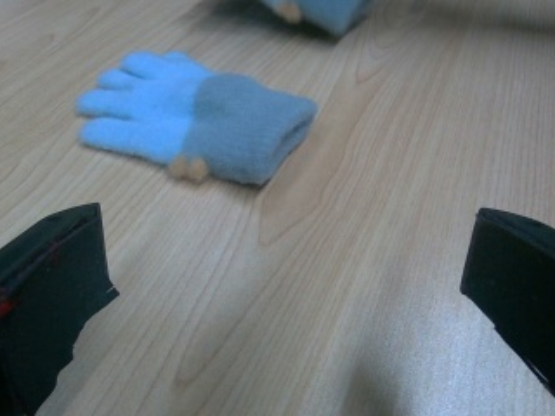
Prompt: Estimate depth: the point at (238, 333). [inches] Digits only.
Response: 4.9

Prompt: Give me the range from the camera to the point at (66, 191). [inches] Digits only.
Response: 6.5

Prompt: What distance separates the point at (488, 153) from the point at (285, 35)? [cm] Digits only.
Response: 15.4

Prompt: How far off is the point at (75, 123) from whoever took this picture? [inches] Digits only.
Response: 7.8

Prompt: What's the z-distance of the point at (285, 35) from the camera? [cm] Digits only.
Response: 26.4

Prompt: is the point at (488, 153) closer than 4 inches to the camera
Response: No.

